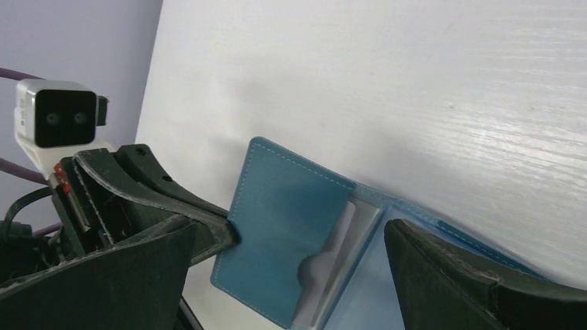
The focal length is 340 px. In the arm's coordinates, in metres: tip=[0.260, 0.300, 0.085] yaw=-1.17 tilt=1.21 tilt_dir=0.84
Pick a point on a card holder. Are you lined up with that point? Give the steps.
Card holder: pixel (304, 270)
Spot straight below the gripper: (345, 227)
Offset right in the image ~ -0.027 m
Offset up in the image ~ -0.025 m
Image right, in the arm's axes = (cos(yaw), sin(yaw)) = (cos(-1.17), sin(-1.17)) = (0.390, -0.921)
Image up, in the arm's axes = (-sin(yaw), cos(yaw)) = (0.921, 0.390)
Move = offset right * image right + offset up * image up = -0.027 * (0.390, -0.921) + (-0.025) * (0.921, 0.390) = (-0.034, 0.015) m
New position = tip + move = (0.260, 0.300) + (-0.034, 0.015) = (0.226, 0.315) m
Length of the move = sqrt((-0.034)**2 + 0.015**2) = 0.037 m
Lined up (within 0.02 m)? 0.037 >= 0.02, so no
